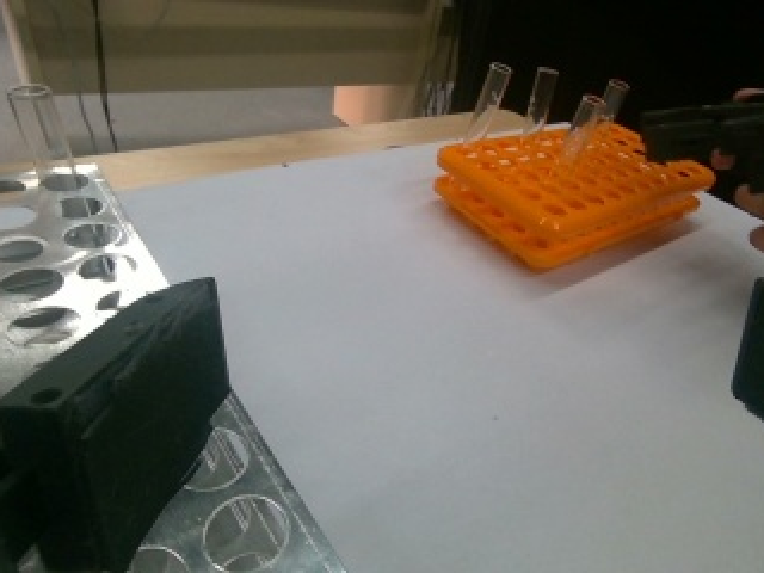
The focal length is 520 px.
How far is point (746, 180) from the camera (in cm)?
34.7
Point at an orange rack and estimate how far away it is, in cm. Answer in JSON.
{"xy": [552, 208], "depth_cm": 35.9}
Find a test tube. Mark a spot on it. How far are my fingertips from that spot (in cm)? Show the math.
Where the fingertips would meet: at (470, 295), depth ≈ 11.2 cm
Test tube: at (29, 96), depth ≈ 20.2 cm
Ahead = object depth − fingertip depth = 20.2 − 11.2 = 9.0 cm
Right of the fingertips ≈ -16.5 cm
Down from the fingertips ≈ -7.7 cm
Straight-line distance = √(ahead² + right² + down²) = √(9.0² + (-16.5)² + (-7.7)²) = 20.3 cm
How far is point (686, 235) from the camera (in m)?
0.466
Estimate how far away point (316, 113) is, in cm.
233.5
